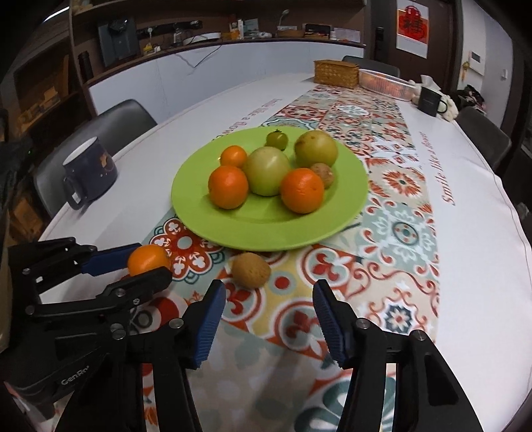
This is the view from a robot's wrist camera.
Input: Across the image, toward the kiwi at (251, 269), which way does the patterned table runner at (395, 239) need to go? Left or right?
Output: Left
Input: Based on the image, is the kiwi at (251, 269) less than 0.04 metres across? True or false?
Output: True
